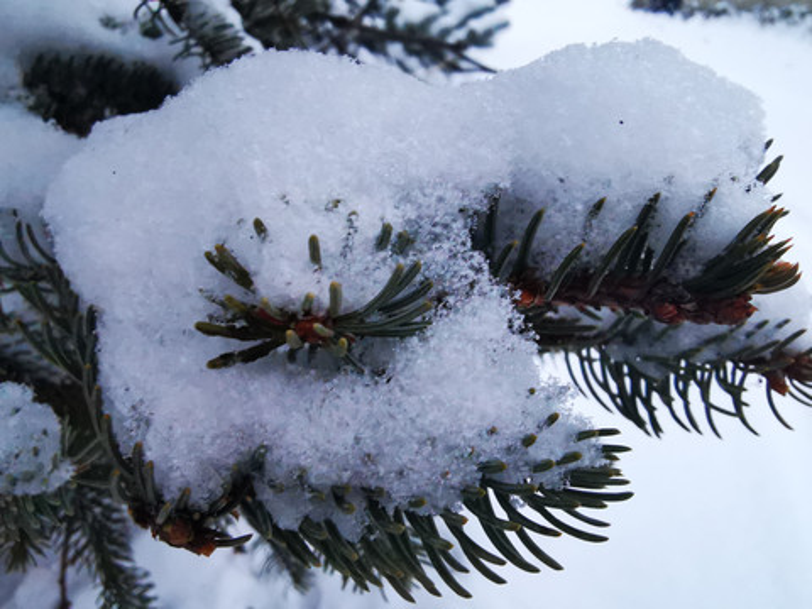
What's the z-distance of the evergreen branch at (423, 540) from the camera?

18.1cm

